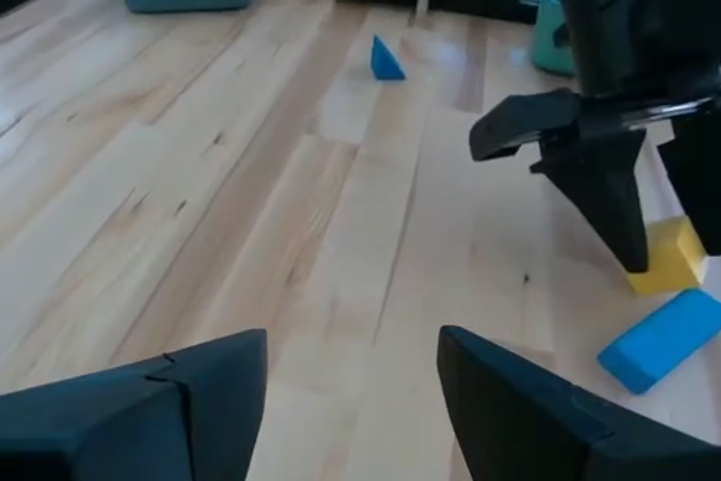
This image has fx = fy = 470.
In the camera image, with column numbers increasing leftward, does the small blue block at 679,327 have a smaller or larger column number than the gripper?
smaller
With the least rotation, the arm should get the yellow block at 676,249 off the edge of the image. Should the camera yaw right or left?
left
